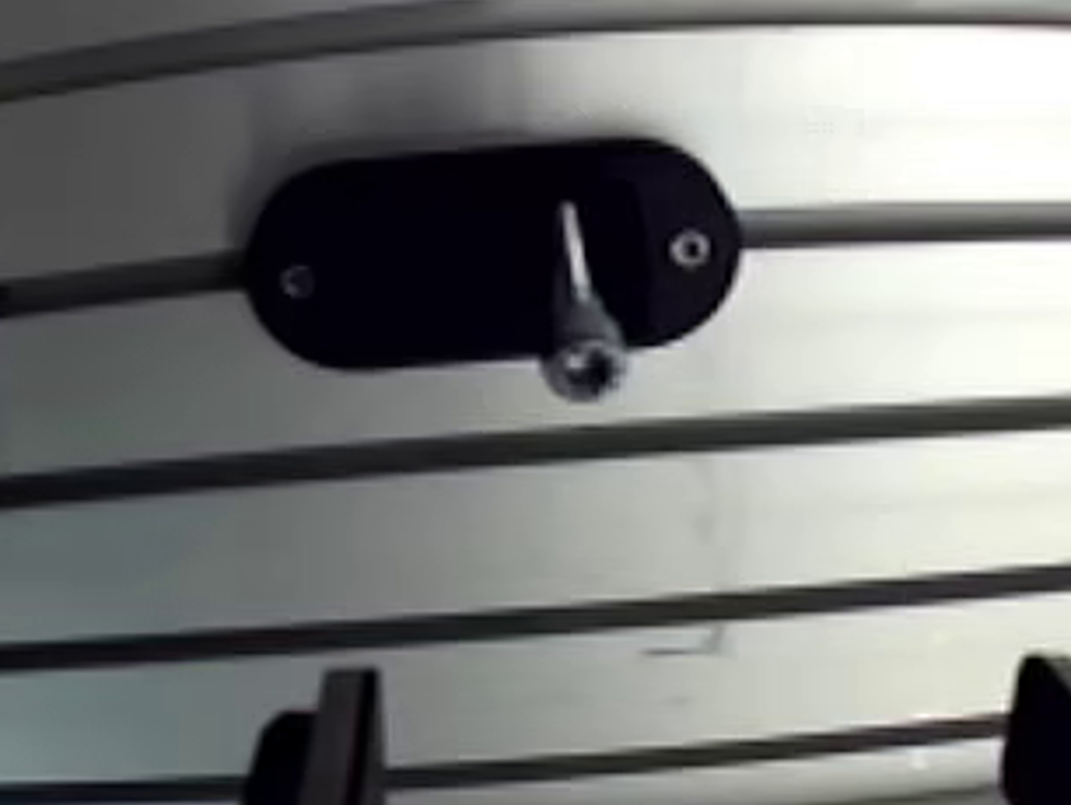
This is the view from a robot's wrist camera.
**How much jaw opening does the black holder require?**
4.5 cm

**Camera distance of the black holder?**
27.1 cm

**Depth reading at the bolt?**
24.4 cm

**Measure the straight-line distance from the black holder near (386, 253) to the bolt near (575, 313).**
4.8 cm

